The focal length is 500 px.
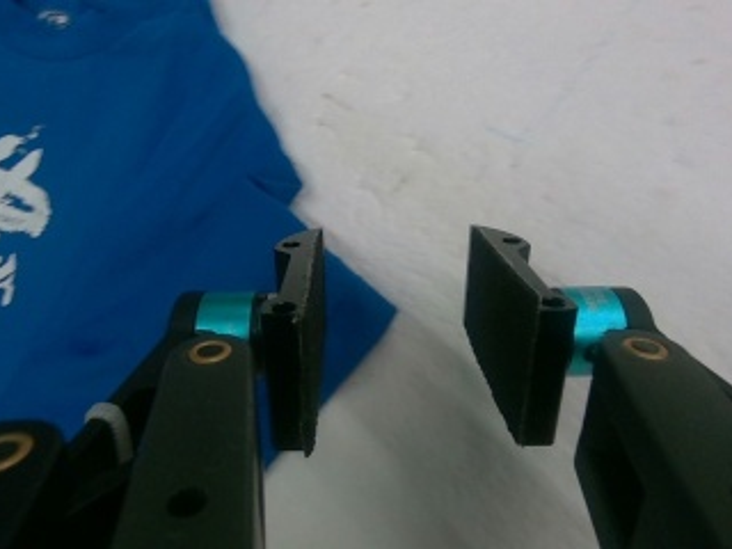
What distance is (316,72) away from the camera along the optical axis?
0.548ft

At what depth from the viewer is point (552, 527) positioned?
0.097 m

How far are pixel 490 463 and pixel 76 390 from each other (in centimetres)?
10.7

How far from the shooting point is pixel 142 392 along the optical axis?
69 millimetres

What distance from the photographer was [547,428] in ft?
0.260

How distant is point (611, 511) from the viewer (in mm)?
68

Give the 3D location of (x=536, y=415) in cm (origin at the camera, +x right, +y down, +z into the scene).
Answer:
(2.6, 2.2, 7.8)

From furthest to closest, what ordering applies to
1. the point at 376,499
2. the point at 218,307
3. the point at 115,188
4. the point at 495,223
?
the point at 115,188 > the point at 495,223 > the point at 376,499 > the point at 218,307

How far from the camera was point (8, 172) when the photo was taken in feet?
0.592

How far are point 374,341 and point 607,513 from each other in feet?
0.206

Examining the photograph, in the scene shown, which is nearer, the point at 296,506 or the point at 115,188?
the point at 296,506

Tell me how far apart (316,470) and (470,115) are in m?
0.104

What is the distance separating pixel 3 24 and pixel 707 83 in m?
0.287

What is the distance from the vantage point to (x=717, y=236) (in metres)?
0.113

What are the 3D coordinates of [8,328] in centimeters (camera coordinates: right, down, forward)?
(-10.9, 1.6, 14.7)

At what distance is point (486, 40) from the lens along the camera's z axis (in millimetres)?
154

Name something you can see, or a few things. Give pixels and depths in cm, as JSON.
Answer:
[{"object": "shirt", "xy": [92, 172], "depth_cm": 16.4}]

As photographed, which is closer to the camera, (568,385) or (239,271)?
(568,385)
